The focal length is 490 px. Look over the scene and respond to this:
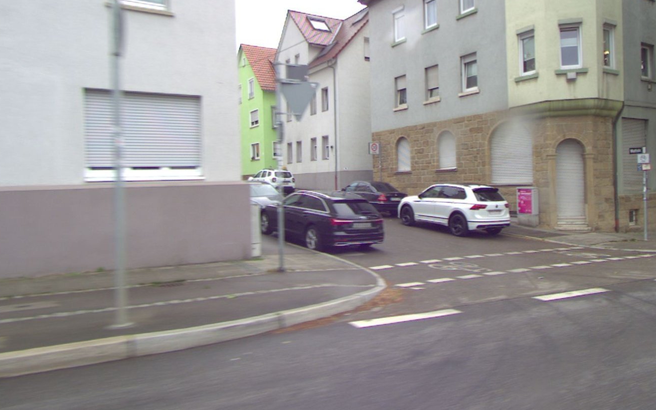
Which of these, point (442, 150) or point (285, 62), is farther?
point (442, 150)

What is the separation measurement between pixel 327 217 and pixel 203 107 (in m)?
4.00

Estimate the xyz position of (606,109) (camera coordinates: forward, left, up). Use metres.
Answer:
(17.19, -10.13, 3.31)

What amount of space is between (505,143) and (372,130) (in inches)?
357

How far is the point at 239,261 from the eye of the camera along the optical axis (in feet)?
33.5

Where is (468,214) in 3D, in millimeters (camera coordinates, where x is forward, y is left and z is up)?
(15501, -4489, -291)

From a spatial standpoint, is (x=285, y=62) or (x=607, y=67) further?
(x=607, y=67)

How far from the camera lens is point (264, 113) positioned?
4079cm

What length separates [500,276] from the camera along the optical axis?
8.50m

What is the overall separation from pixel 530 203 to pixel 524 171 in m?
1.44

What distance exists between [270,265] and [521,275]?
460 centimetres

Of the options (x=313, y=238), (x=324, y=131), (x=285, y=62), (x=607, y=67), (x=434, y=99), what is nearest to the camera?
(x=285, y=62)

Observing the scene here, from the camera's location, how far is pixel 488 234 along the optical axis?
15770mm

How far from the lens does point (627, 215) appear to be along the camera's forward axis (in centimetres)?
1868

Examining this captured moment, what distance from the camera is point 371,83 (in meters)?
26.7

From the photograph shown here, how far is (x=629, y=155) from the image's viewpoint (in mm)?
18597

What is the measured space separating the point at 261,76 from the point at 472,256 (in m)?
33.2

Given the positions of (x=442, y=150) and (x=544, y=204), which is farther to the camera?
(x=442, y=150)

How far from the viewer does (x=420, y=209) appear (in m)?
17.4

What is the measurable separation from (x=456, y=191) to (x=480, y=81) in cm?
627

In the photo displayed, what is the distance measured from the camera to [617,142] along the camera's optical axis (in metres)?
17.9

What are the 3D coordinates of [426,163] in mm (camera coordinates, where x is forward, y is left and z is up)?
(23142, -4720, 1903)

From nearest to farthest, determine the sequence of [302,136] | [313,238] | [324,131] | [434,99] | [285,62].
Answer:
[285,62]
[313,238]
[434,99]
[324,131]
[302,136]
